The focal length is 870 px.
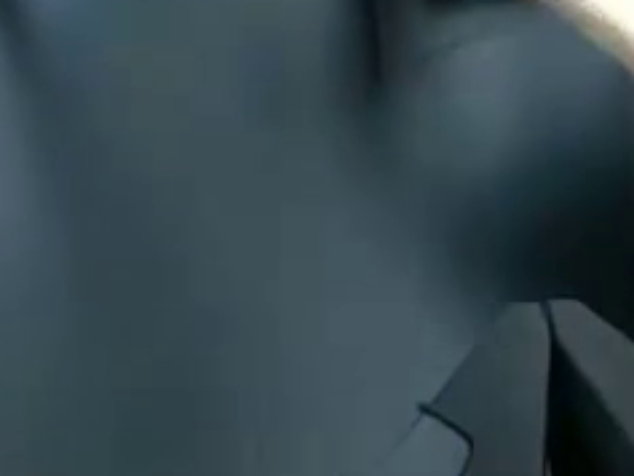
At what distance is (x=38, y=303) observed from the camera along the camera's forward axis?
0.43 metres

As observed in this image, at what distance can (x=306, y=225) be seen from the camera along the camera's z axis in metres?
0.44

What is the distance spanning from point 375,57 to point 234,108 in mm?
89

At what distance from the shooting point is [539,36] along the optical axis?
1.681ft

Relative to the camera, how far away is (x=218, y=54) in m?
0.54

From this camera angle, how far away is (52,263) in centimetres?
44.7

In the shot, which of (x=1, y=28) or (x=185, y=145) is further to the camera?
(x=1, y=28)

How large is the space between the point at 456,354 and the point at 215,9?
311mm

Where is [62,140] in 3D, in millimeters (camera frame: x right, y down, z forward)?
(-138, -55, 509)

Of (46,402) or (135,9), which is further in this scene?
(135,9)

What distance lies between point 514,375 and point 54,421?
1.095ft

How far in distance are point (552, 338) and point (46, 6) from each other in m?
0.57

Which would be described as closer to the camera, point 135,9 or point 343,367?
point 343,367

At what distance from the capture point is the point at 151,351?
1.315 feet

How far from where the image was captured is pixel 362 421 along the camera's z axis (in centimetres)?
35.9

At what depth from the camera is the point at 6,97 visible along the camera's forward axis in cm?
54.2

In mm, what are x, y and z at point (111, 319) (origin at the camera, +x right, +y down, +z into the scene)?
(-91, 36, 417)

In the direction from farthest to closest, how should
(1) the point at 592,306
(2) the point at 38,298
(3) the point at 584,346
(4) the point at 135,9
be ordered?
(4) the point at 135,9, (2) the point at 38,298, (1) the point at 592,306, (3) the point at 584,346

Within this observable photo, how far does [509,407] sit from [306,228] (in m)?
0.36

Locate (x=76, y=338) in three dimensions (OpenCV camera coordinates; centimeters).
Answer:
(-10.5, 4.4, 41.2)

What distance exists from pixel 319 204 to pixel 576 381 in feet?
1.20

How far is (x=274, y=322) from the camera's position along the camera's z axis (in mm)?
401

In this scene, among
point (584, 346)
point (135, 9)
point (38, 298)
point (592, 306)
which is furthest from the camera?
point (135, 9)
